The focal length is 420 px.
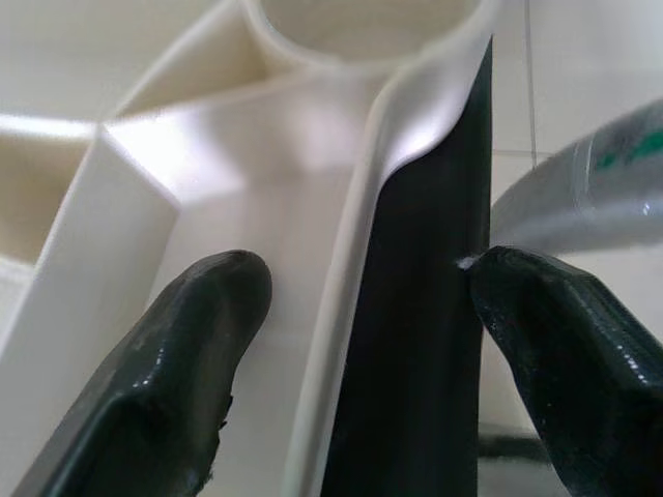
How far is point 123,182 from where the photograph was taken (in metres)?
0.113

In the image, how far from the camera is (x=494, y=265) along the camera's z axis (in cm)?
9.0

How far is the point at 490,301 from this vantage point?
0.304 ft

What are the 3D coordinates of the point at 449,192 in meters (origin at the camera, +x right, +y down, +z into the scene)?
(0.031, -0.015, 0.115)

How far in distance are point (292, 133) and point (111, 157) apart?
0.158 ft

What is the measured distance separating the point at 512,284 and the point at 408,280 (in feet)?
0.098

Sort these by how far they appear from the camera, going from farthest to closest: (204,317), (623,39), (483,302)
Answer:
(623,39) → (483,302) → (204,317)

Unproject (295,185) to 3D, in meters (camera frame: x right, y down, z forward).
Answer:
(-0.011, -0.017, 0.116)

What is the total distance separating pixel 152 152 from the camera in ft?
0.374

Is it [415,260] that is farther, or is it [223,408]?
[415,260]

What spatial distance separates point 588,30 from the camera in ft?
2.839

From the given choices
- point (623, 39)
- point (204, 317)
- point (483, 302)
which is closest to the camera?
point (204, 317)

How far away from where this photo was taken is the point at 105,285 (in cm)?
10.8

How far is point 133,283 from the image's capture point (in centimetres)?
11.5

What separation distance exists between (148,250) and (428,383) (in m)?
0.084

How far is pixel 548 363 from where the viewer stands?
72 mm

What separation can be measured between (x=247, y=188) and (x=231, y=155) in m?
0.011

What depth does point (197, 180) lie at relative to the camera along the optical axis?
0.122 metres

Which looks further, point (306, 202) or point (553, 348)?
point (306, 202)

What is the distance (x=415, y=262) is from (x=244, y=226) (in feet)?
0.157

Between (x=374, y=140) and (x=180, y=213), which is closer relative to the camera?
(x=374, y=140)

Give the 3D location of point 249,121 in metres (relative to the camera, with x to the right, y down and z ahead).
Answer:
(-0.022, -0.032, 0.108)

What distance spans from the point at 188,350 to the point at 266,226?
0.057 meters
